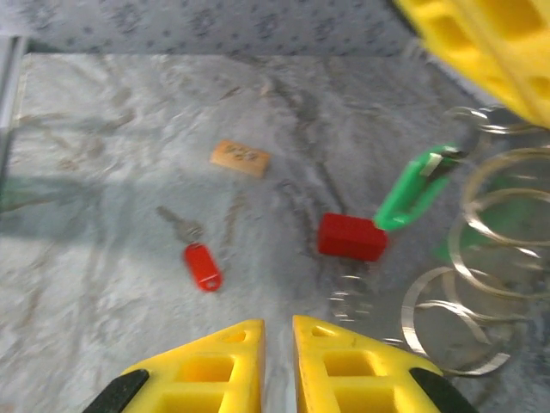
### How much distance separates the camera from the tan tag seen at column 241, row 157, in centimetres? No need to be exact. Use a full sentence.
Along the camera's viewing axis, the tan tag seen at column 241, row 157 is 38 cm out.

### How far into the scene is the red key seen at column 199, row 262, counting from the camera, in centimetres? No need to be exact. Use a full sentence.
The red key seen at column 199, row 262 is at a depth of 29 cm.

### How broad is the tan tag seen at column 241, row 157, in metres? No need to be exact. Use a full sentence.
The tan tag seen at column 241, row 157 measures 0.03 m across.

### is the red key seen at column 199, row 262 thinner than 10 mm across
No

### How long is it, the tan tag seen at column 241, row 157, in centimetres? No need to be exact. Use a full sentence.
The span of the tan tag seen at column 241, row 157 along its longest direction is 6 cm.

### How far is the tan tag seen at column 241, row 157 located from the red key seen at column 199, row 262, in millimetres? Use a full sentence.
In the real scene, the tan tag seen at column 241, row 157 and the red key seen at column 199, row 262 are separated by 137 mm, point to point.

